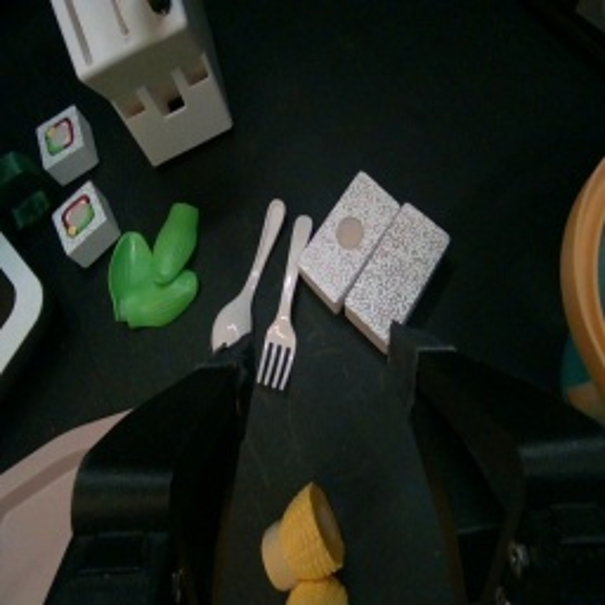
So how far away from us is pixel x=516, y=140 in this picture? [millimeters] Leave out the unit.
268

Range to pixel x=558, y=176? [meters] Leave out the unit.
0.255

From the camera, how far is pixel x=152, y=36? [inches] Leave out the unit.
8.3

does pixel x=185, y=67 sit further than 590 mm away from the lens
no

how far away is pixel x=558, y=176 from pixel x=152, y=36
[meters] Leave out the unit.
0.273

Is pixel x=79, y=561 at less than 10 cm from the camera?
yes

